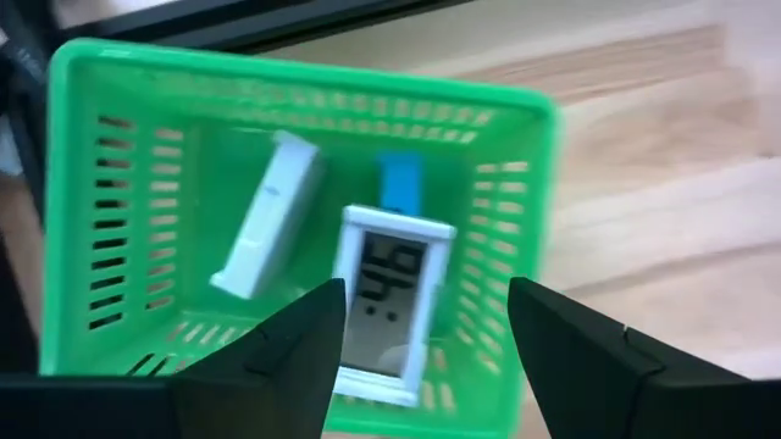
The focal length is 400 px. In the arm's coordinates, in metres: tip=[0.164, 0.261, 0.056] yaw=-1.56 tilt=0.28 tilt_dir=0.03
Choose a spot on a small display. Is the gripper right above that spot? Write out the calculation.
Small display: at (389, 299)
Spot straight below the gripper: (426, 279)
Offset right in the image: about -0.011 m
Offset up in the image: about -0.007 m
Image right, in the arm's axes = (cos(yaw), sin(yaw)) = (cos(-1.56), sin(-1.56)) = (0.011, -1.000)
Image up, in the arm's axes = (-sin(yaw), cos(yaw)) = (1.000, 0.011)
Move = offset right * image right + offset up * image up = -0.011 * (0.011, -1.000) + (-0.007) * (1.000, 0.011) = (-0.007, 0.011) m
New position = tip + move = (0.164, 0.261) + (-0.007, 0.011) = (0.157, 0.272) m
Length of the move = sqrt((-0.007)^2 + 0.011^2) = 0.013 m
Lined up (within 0.02 m)? 0.013 < 0.02, so yes
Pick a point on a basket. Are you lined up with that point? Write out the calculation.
Basket: at (305, 73)
Spot straight below the gripper: (426, 279)
Offset right in the image: about -0.035 m
Offset up in the image: about 0.062 m
Image right, in the arm's axes = (cos(yaw), sin(yaw)) = (cos(-1.56), sin(-1.56)) = (0.011, -1.000)
Image up, in the arm's axes = (-sin(yaw), cos(yaw)) = (1.000, 0.011)
Move = offset right * image right + offset up * image up = -0.035 * (0.011, -1.000) + 0.062 * (1.000, 0.011) = (0.062, 0.036) m
New position = tip + move = (0.164, 0.261) + (0.062, 0.036) = (0.226, 0.297) m
Length of the move = sqrt(0.062^2 + 0.036^2) = 0.072 m
Lined up (within 0.02 m)? 0.072 >= 0.02, so no
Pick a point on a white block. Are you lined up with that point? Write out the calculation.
White block: at (265, 218)
Spot straight below the gripper: (426, 279)
Offset right in the image: about -0.056 m
Offset up in the image: about 0.019 m
Image right, in the arm's axes = (cos(yaw), sin(yaw)) = (cos(-1.56), sin(-1.56)) = (0.011, -1.000)
Image up, in the arm's axes = (-sin(yaw), cos(yaw)) = (1.000, 0.011)
Move = offset right * image right + offset up * image up = -0.056 * (0.011, -1.000) + 0.019 * (1.000, 0.011) = (0.018, 0.056) m
New position = tip + move = (0.164, 0.261) + (0.018, 0.056) = (0.182, 0.317) m
Length of the move = sqrt(0.018^2 + 0.056^2) = 0.059 m
Lined up (within 0.02 m)? 0.059 >= 0.02, so no
